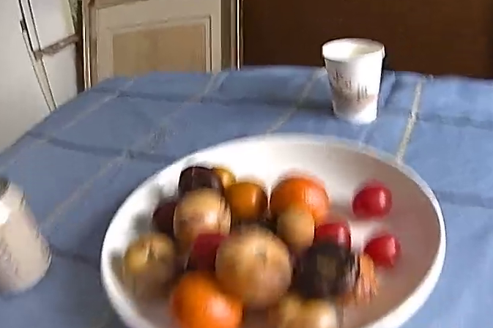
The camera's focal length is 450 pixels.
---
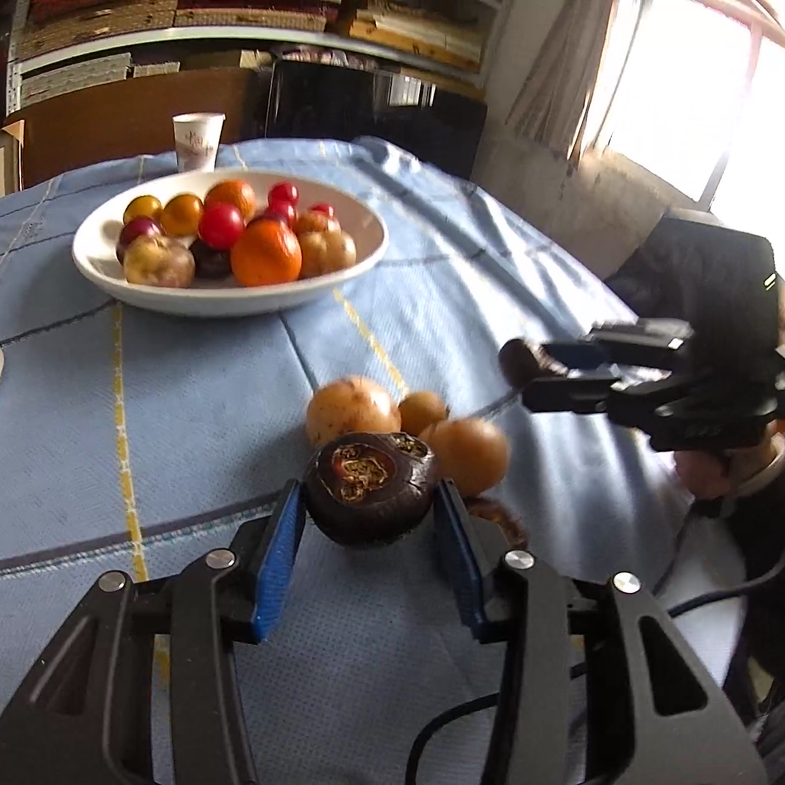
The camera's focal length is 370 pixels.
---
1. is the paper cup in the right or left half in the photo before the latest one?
Right
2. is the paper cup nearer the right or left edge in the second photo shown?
Left
